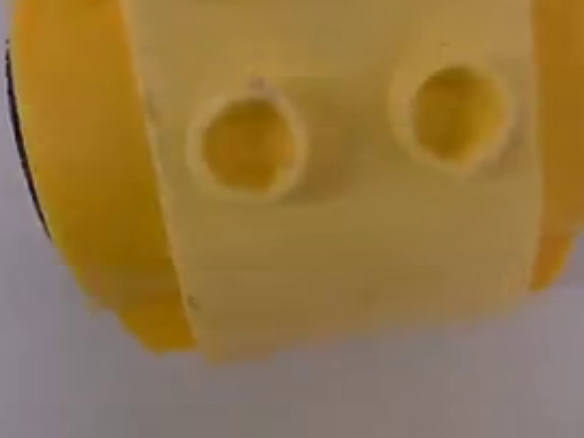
> How far does the camera sit from the point at (227,182)? Reply in plain English.
Around 70 mm.
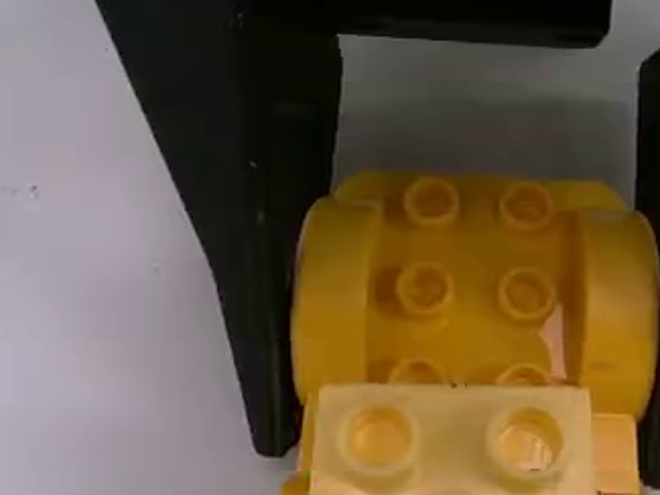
> How far does the camera sit from the point at (226,485)? Reply in plain English.
Around 140 mm.
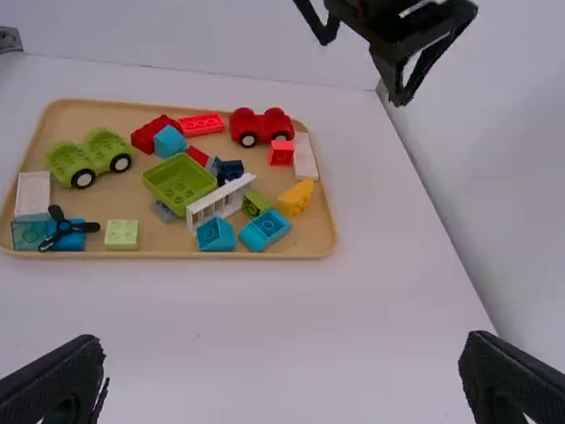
> How far does the camera sit from the wooden tray located at (291,251)? Reply in plain English.
Around 455 mm.
